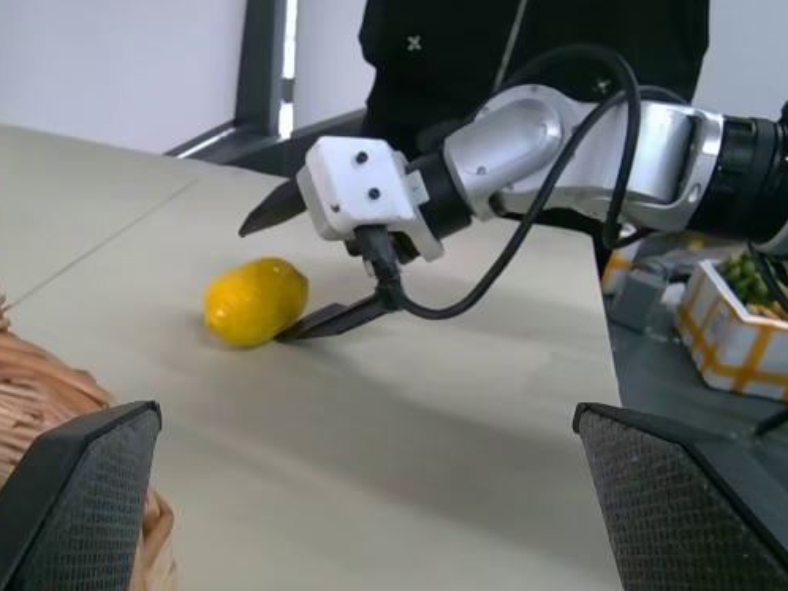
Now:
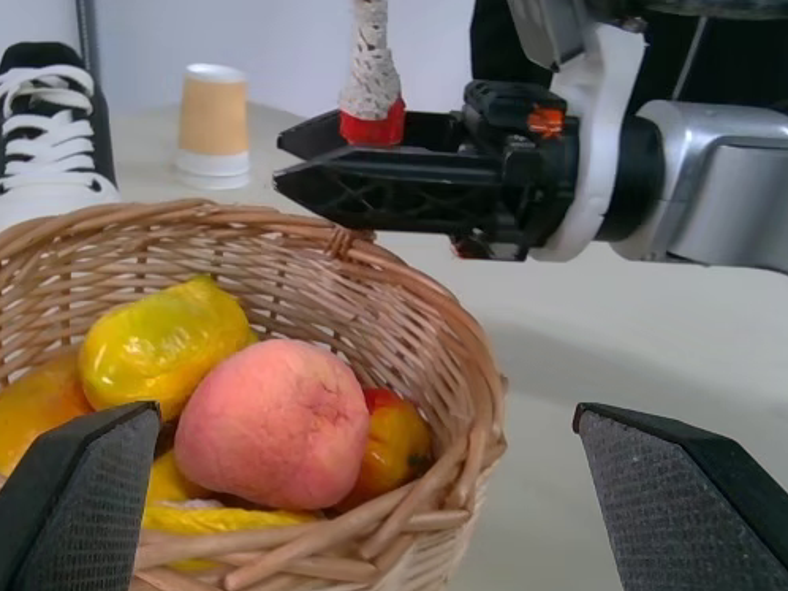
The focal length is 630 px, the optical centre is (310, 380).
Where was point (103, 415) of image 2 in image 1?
on the gripper
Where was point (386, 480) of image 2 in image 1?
out of view
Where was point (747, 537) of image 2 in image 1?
on the gripper
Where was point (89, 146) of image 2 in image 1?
out of view
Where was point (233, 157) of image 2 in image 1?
out of view
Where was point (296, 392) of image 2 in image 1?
out of view
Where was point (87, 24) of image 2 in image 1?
out of view
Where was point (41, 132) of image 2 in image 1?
out of view
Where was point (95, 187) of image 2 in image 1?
out of view
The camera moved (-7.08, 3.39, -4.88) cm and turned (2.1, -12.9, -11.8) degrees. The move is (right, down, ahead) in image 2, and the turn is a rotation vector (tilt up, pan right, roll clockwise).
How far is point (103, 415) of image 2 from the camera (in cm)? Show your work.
Match in image 1: it moves with the camera, so can't triangulate
Depth ~ 9.1 cm
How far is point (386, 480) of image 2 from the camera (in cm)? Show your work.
Match in image 1: out of view, so can't triangulate
Depth ~ 23.3 cm
